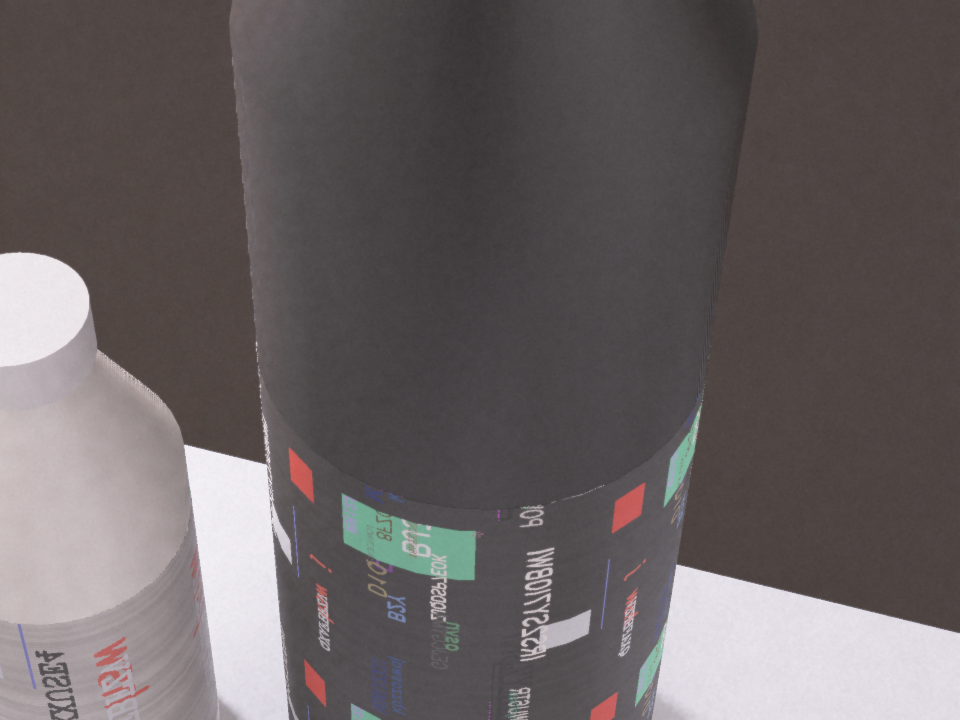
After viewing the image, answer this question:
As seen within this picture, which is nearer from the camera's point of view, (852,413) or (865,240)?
(865,240)

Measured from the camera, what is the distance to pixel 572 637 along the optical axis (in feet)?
1.35

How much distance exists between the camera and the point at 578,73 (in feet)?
1.03

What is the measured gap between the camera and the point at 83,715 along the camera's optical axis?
456mm

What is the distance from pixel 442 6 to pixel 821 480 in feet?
2.59

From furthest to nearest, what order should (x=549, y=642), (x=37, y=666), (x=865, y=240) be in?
(x=865, y=240) → (x=37, y=666) → (x=549, y=642)

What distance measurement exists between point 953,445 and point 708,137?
72.2cm

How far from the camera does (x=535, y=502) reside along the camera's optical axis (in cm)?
37.5

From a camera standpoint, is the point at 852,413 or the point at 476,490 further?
the point at 852,413

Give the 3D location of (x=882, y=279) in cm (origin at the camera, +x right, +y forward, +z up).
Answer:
(18.5, 95.4, 3.7)

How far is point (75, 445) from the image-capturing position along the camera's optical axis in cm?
41.1

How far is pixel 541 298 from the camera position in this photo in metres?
0.34

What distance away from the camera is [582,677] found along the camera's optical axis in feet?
1.40

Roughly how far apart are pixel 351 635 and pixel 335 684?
24 mm

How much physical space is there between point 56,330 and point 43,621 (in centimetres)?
6.8

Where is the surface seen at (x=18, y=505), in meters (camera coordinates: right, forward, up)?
(-0.091, 0.411, -0.029)

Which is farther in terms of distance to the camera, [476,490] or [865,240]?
[865,240]

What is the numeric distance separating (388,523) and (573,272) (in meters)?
0.07

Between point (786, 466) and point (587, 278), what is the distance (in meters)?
0.75

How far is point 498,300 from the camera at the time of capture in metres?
0.33

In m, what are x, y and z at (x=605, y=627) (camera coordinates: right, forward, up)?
(0.025, 0.417, -0.054)

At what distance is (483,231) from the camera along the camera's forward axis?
0.32m

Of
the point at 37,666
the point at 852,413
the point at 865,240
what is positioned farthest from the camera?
the point at 852,413
